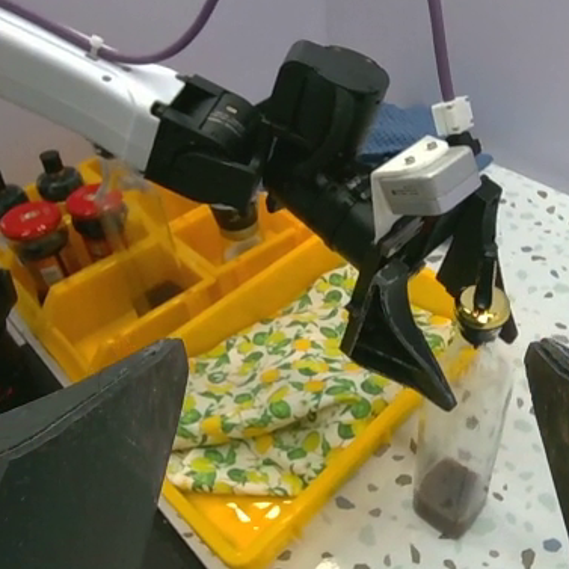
Determine the axial distance between the fingertips and the lemon-print cloth seen at column 275, row 400. Give it in m. Tell me briefly.
0.185 m ahead.
I need to line up with the lemon-print cloth seen at column 275, row 400. How far sideways? Give it in m. Reply in plain English.
0.079 m to the left to line up with the lemon-print cloth seen at column 275, row 400.
